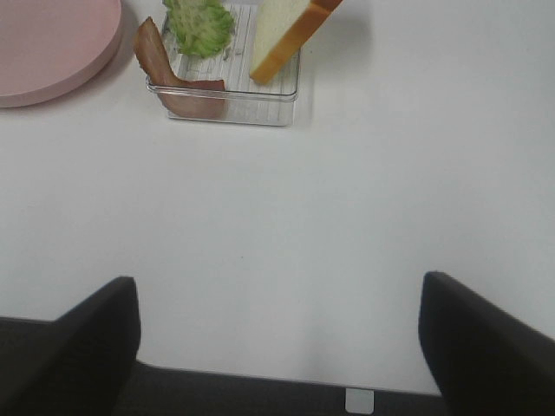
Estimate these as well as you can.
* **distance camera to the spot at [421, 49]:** 0.46 m
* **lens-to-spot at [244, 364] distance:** 0.31 m
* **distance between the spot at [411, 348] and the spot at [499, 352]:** 0.25 m
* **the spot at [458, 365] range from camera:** 0.10 m
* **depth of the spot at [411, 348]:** 0.32 m
